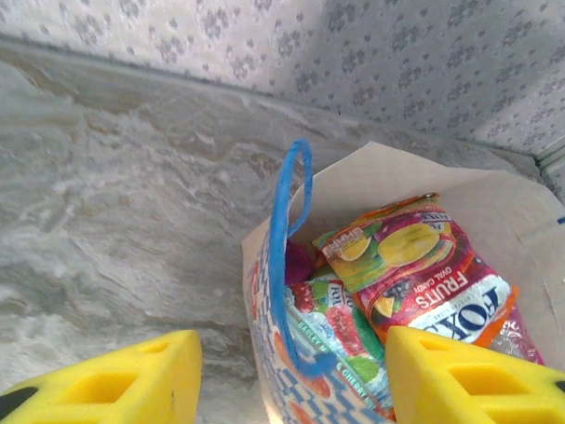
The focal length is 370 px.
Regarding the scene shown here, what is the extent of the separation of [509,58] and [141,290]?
694mm

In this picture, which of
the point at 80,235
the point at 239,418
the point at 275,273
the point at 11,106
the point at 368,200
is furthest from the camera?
the point at 11,106

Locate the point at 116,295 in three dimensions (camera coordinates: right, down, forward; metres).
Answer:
(-0.186, 0.094, 0.411)

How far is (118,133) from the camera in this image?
50.7 cm

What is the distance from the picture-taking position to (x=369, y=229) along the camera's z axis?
0.329 meters

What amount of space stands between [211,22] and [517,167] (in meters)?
0.725

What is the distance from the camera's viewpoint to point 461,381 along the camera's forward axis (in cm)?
7.0

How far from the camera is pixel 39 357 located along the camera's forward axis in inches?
14.21

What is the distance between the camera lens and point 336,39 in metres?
0.572

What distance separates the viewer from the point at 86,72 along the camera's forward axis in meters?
0.535

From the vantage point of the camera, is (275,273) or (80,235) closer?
(275,273)

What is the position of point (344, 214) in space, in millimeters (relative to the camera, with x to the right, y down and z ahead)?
(64, 3, 377)

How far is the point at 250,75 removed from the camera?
0.620 metres

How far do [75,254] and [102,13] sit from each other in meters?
0.340

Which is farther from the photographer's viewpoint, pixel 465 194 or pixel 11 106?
pixel 11 106

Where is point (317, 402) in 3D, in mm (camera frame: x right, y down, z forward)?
(22, 116, 221)

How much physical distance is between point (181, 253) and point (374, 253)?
0.253 metres

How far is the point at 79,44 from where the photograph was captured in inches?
21.58

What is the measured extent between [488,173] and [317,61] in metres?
0.375

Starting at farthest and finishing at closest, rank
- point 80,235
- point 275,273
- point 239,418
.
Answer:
point 80,235
point 239,418
point 275,273

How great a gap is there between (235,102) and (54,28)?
27.6 cm

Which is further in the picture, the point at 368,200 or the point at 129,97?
the point at 129,97

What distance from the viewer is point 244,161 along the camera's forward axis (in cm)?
55.9
